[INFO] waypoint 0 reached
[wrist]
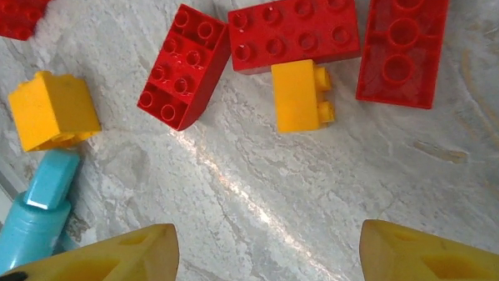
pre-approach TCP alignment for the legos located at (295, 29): right 1.3cm; up 4.2cm
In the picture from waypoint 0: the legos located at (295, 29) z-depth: 15.8cm
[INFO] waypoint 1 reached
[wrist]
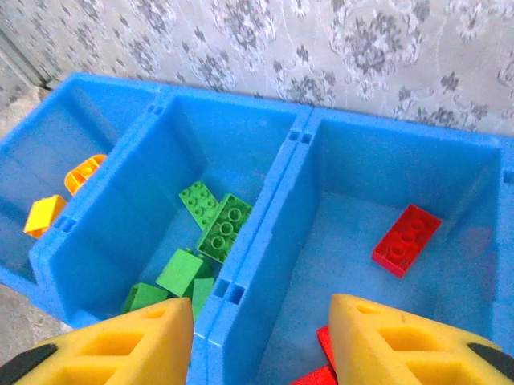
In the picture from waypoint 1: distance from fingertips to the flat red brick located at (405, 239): 23.4cm
